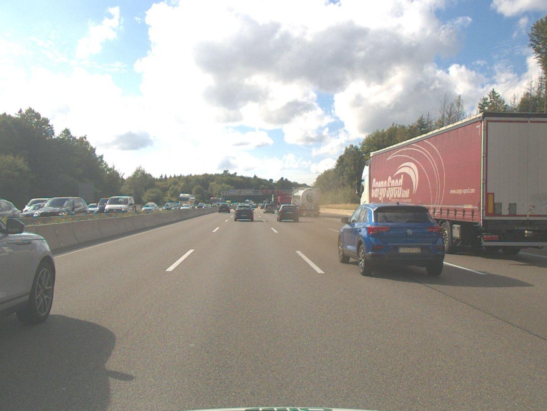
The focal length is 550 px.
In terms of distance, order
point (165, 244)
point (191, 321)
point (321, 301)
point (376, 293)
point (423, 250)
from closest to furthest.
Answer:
1. point (191, 321)
2. point (321, 301)
3. point (376, 293)
4. point (423, 250)
5. point (165, 244)

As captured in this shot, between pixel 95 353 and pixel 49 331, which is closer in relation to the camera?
pixel 95 353

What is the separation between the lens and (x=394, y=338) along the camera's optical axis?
639cm

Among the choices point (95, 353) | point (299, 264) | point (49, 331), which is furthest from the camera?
point (299, 264)

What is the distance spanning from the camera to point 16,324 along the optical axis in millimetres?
6678

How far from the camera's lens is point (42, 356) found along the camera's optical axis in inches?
215

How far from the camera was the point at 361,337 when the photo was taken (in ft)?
20.9

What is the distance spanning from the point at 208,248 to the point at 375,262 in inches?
351

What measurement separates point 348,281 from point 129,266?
538cm

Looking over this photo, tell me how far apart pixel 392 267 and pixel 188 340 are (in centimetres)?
539

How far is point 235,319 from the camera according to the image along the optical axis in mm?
7337

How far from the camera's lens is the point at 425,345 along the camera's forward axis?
6.06m

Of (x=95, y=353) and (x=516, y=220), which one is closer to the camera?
(x=95, y=353)

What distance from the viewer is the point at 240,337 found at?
6.40 m

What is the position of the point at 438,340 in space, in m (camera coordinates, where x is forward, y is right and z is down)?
(6.26, 1.85, 1.45)

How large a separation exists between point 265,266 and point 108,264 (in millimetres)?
3897

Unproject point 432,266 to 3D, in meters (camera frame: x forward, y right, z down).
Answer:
(10.50, 3.00, 1.09)

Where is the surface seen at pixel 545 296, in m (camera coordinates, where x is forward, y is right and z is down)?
(9.43, 4.59, 1.47)

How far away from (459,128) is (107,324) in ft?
43.6

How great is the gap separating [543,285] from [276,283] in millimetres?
5183

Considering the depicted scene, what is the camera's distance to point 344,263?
14.1 m

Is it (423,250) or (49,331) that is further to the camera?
(423,250)

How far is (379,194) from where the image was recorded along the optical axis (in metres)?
27.0
